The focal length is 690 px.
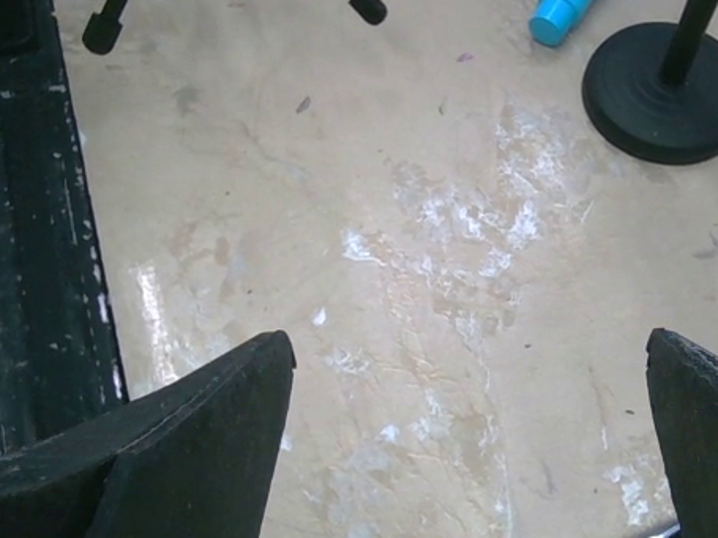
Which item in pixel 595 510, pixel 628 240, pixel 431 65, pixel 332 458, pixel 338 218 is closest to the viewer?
pixel 595 510

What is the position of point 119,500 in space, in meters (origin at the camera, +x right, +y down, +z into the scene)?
(-0.027, 0.027, 0.084)

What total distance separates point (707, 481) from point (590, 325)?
0.274m

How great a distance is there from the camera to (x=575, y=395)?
0.355 metres

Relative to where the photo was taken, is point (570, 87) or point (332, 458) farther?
point (570, 87)

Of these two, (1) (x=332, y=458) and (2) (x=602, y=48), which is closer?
(1) (x=332, y=458)

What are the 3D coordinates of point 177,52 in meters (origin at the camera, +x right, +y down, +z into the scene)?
(-0.122, -0.148, 0.493)

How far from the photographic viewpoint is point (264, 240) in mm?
420

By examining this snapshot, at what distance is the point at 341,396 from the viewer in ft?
1.223

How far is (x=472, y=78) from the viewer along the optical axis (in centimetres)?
45.4

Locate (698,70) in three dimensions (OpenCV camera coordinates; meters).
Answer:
(0.219, -0.130, 0.414)

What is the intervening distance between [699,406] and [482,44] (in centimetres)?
40.0

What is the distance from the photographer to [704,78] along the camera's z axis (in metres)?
0.412

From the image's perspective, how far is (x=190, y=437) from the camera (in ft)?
0.340

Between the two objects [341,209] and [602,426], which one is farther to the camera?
[341,209]

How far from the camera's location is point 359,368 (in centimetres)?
37.8

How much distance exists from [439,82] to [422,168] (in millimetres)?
69

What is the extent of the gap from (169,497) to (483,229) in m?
0.328

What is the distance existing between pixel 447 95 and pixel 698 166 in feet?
0.554

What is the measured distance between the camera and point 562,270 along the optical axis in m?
0.387

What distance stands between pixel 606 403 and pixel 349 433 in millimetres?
137

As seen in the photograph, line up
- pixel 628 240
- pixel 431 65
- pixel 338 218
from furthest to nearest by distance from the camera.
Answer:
pixel 431 65
pixel 338 218
pixel 628 240

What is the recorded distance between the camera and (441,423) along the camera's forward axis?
359mm
